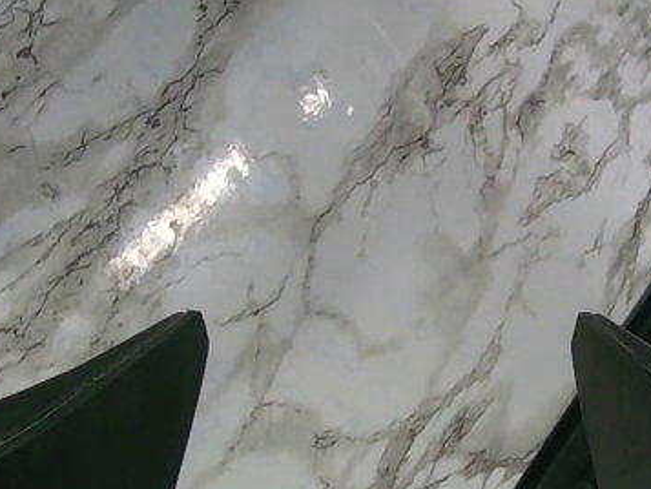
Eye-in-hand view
[INFO] point column 540, row 81 distance to camera (inches): 14
[INFO] point column 586, row 270 distance to camera (inches): 16
[INFO] point column 422, row 482 distance to camera (inches): 14
[INFO] point column 615, row 314 distance to camera (inches): 16
[INFO] point column 108, row 360 distance to camera (inches): 5
[INFO] point column 53, row 194 distance to camera (inches): 9
[INFO] depth to point column 363, row 132 (inches): 12
[INFO] measured distance point column 540, row 81 to point column 615, row 314 (inches): 6
